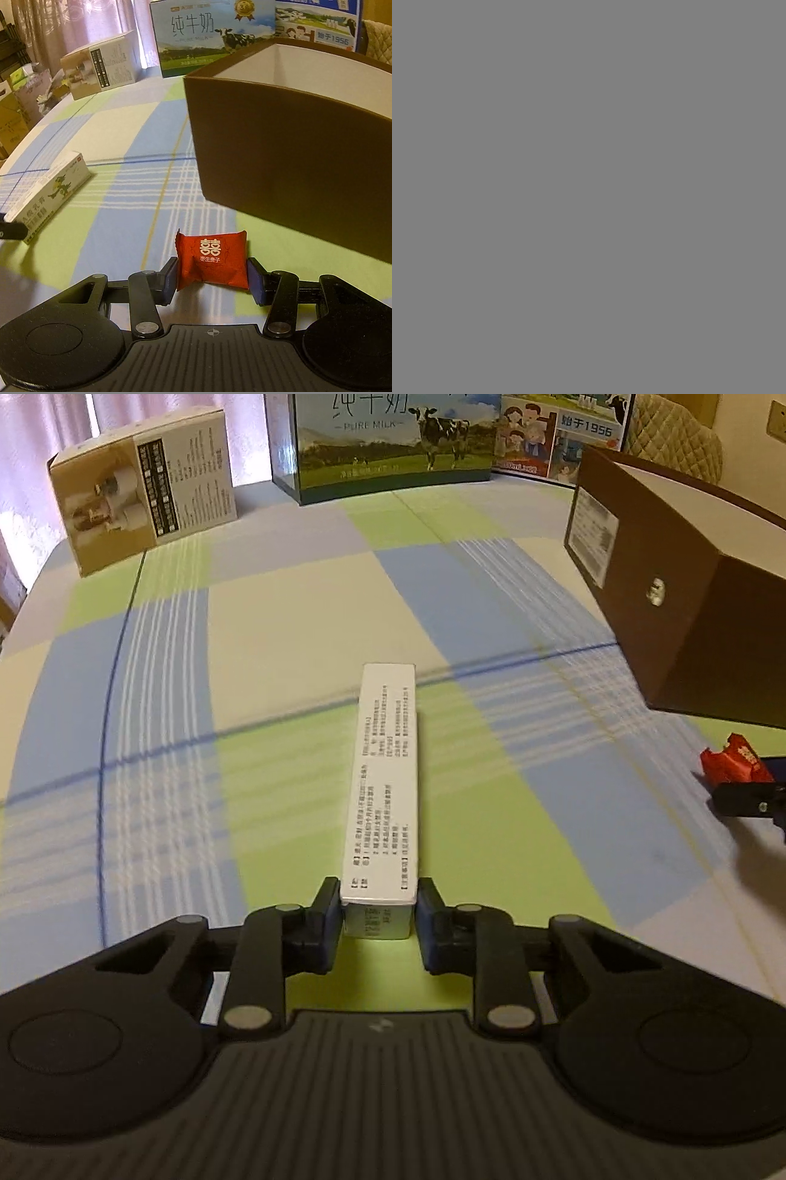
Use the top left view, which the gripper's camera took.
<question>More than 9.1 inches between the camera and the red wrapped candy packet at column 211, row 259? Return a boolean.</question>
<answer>false</answer>
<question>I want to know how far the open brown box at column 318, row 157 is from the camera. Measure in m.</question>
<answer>0.121 meters</answer>
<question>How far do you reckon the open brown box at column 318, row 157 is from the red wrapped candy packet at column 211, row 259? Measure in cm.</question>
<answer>9.0 centimeters</answer>
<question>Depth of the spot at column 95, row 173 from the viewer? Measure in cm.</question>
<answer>27.9 centimeters</answer>
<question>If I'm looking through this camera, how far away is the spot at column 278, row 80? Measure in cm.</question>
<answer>31.4 centimeters</answer>
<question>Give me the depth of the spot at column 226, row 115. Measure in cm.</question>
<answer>13.8 centimeters</answer>
